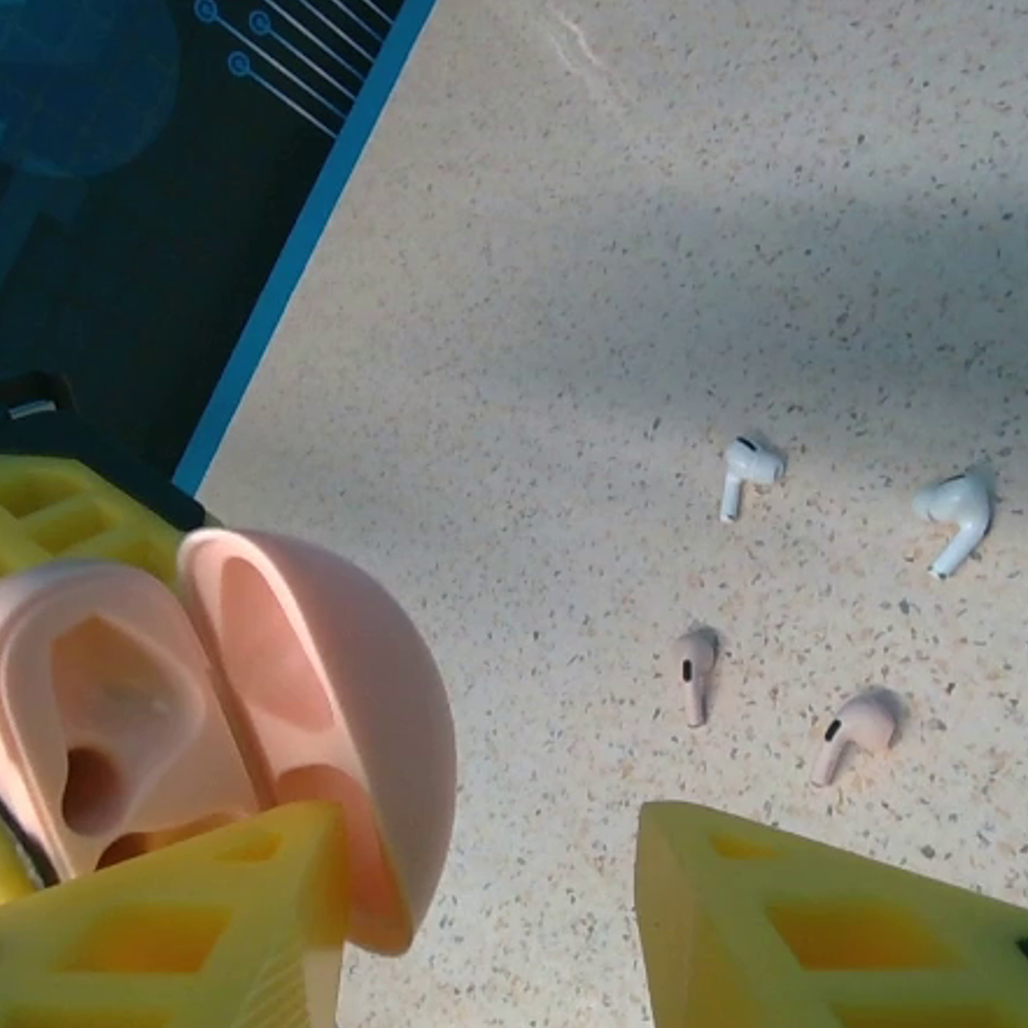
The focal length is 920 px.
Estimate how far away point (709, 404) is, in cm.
37.8
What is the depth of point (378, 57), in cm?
77.3
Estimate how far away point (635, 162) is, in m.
0.47
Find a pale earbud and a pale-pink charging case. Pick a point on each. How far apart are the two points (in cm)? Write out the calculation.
Pale earbud: at (956, 502), depth ≈ 28.0 cm
Pale-pink charging case: at (129, 719), depth ≈ 8.8 cm
Offset in the image plane ≈ 18.3 cm
Depth offset = 28.0 − 8.8 = 19.2 cm
Total distance = √(offset in the image plane² + depth offset²) = √(18.3² + 19.2²) = 26.5 cm
